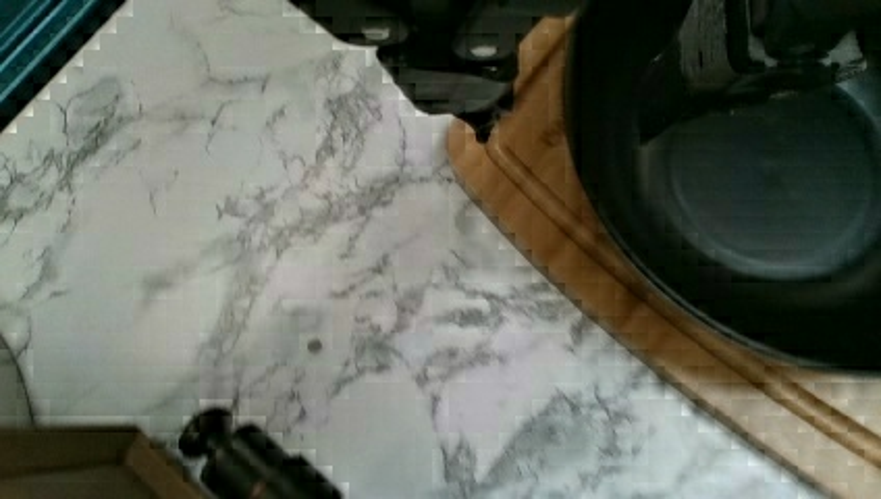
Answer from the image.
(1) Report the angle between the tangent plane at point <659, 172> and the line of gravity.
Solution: ~75°.
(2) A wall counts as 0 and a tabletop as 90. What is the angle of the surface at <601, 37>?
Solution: ~24°.
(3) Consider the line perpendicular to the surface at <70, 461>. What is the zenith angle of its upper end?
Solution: ~88°.
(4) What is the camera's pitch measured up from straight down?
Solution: ~17°.
